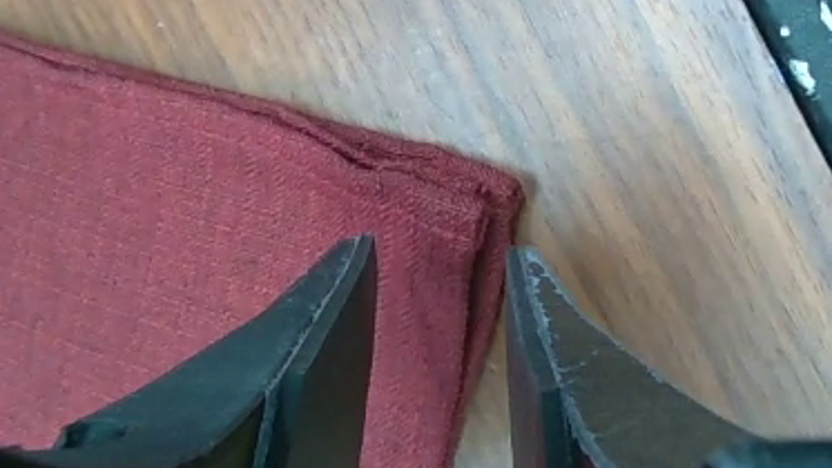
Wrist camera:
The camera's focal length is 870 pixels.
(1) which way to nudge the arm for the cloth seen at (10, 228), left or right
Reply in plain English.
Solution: From the hand's current position, the cloth is to the left.
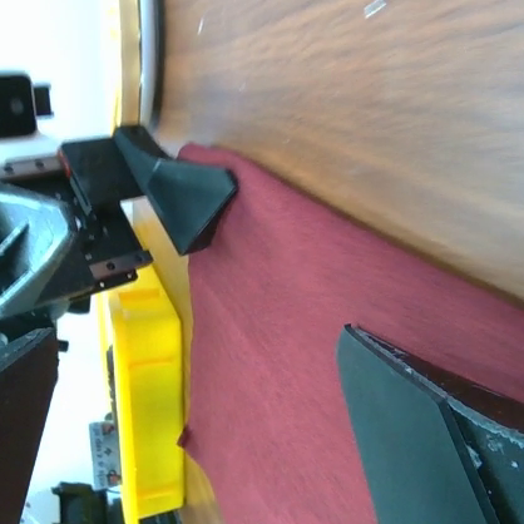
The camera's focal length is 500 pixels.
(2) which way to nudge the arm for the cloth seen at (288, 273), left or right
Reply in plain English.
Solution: From the hand's current position, the cloth is to the right.
